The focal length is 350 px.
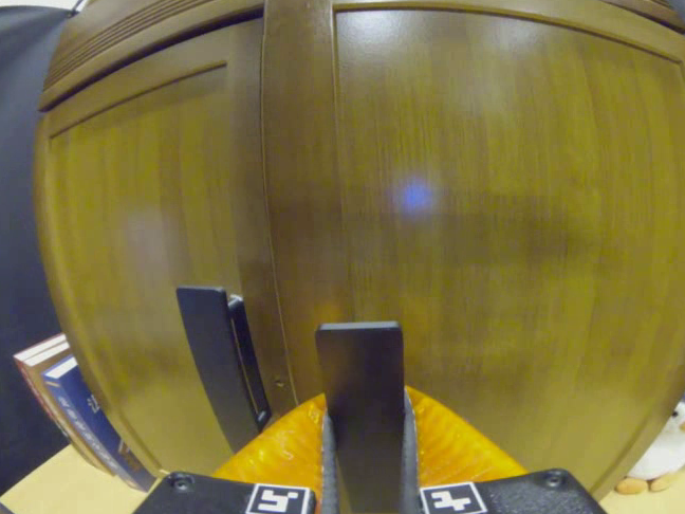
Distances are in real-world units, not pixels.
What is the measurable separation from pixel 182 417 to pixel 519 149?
32.5 cm

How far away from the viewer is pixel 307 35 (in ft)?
0.442

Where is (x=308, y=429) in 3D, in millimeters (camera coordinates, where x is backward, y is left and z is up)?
(-111, 14, -73)

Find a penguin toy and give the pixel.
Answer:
(677, 434)

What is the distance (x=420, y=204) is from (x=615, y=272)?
119 millimetres

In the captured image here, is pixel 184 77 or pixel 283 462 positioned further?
pixel 184 77

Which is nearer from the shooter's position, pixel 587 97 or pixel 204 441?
pixel 587 97

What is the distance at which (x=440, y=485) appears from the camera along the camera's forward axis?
6.5 centimetres

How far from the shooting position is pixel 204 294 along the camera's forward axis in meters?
0.155

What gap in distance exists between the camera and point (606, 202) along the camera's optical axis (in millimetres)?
134

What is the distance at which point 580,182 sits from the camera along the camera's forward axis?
13.5 cm

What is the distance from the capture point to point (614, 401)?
0.531 feet

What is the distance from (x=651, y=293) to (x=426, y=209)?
15.2cm

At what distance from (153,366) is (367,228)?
208 millimetres

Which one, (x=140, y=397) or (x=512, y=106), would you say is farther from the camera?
(x=140, y=397)

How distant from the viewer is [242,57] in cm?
15.0

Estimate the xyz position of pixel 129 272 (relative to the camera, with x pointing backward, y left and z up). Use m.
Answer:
(-0.206, 0.151, -0.011)

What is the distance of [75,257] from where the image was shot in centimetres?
21.7
